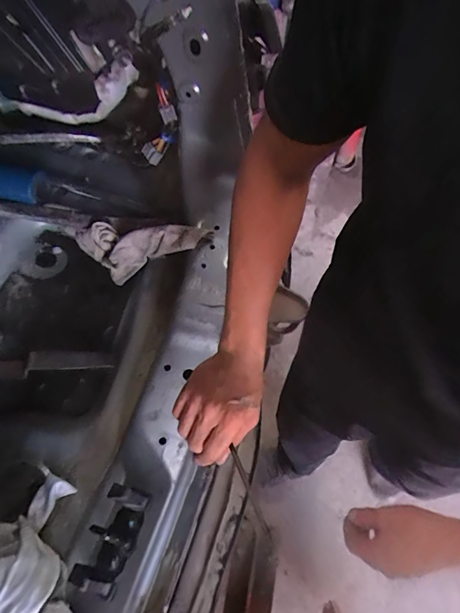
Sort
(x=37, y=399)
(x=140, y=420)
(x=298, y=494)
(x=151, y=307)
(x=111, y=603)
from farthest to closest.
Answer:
(x=298, y=494) → (x=151, y=307) → (x=37, y=399) → (x=140, y=420) → (x=111, y=603)

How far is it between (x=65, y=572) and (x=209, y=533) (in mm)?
173

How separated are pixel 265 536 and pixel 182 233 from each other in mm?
914

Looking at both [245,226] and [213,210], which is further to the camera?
[213,210]

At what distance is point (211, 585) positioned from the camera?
48.9 cm

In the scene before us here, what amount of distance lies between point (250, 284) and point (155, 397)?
0.188 meters

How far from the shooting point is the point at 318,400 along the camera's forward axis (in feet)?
1.963

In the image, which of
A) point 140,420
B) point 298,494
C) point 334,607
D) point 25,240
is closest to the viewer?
point 140,420

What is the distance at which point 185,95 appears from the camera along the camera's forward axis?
24.93 inches

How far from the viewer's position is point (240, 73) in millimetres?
584

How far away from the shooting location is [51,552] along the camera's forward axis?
0.420m

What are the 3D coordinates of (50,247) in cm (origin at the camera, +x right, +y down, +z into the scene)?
(-32.7, -10.8, 72.3)

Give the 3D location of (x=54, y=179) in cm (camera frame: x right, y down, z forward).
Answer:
(-31.7, -23.0, 71.7)

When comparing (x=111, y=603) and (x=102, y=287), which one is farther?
(x=102, y=287)

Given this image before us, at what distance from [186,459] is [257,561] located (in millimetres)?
803

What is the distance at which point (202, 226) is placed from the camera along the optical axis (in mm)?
632

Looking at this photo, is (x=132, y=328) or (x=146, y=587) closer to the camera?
(x=146, y=587)

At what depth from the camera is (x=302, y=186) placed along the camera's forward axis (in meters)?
0.440

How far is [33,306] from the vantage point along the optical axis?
65.4 cm

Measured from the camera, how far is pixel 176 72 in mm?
611

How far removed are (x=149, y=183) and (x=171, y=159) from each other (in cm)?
6.4

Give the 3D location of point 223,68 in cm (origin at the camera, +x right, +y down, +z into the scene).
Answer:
(-1.0, -36.5, 60.7)

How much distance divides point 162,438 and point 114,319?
229 mm
